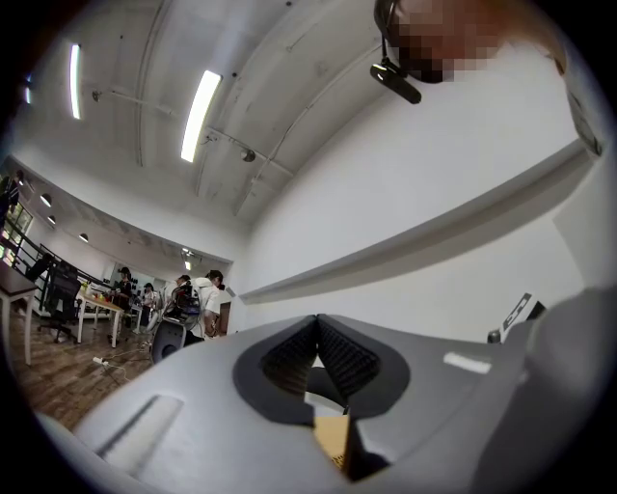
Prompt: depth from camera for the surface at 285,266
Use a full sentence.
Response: The range from the camera to the surface at 285,266 is 1.34 metres.

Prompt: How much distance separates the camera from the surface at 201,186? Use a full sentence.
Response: The depth of the surface at 201,186 is 2.24 metres.

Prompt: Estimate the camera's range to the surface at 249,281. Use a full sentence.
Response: The distance between the lens and the surface at 249,281 is 2.01 metres.

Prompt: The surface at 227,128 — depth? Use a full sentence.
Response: Relative to the camera, the surface at 227,128 sits at a depth of 1.50 metres.

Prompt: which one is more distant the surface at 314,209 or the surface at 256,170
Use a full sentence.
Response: Between the surface at 314,209 and the surface at 256,170, the more distant from the lens is the surface at 256,170.

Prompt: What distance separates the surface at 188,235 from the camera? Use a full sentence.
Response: The surface at 188,235 lies at roughly 2.12 metres from the camera.

